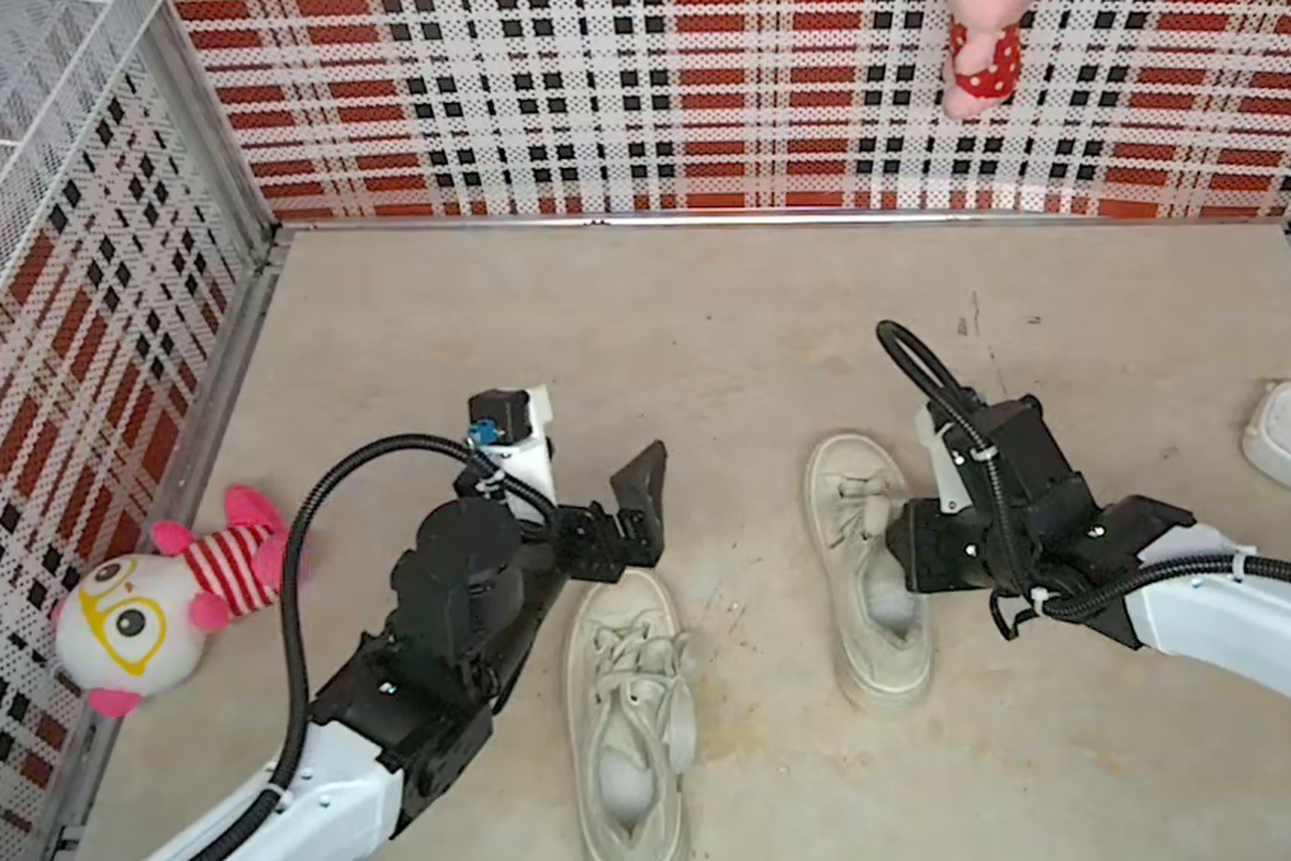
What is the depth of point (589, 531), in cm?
70.9
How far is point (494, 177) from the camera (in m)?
1.248
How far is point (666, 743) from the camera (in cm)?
79.2
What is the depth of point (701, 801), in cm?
84.6
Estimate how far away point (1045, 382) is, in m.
1.106
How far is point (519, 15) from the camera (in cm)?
108.2
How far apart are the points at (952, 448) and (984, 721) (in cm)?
29.9
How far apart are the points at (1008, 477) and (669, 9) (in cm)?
61.5
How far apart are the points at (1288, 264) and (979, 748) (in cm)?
67.1
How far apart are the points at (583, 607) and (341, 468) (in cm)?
28.6
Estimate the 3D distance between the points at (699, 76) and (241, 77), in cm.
46.6
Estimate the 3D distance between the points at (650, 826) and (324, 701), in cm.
26.4
